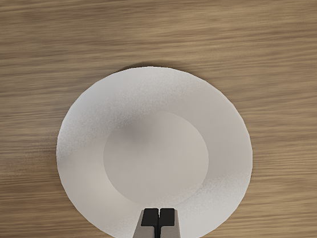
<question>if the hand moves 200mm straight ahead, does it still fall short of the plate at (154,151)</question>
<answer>Nope.</answer>
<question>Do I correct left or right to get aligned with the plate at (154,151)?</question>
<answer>left</answer>
